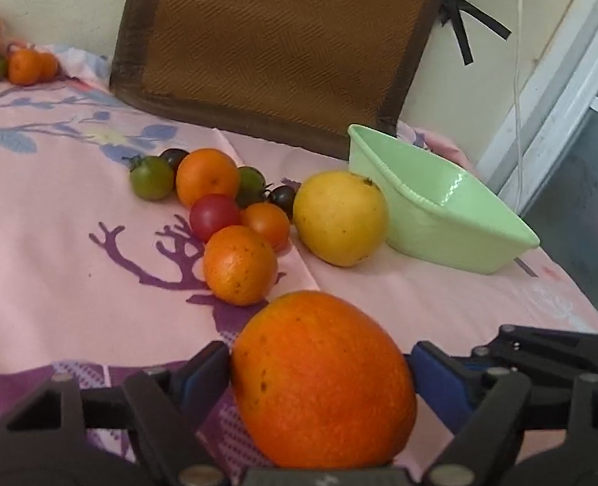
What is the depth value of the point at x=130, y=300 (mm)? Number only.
182
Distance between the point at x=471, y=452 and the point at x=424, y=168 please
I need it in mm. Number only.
428
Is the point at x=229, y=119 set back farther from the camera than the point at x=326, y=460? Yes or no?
Yes
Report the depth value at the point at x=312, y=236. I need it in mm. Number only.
260
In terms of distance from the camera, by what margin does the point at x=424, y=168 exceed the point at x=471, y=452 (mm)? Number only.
396
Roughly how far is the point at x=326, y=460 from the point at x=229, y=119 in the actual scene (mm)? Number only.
376
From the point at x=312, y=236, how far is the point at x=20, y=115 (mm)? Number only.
249
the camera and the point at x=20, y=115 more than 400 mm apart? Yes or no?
No
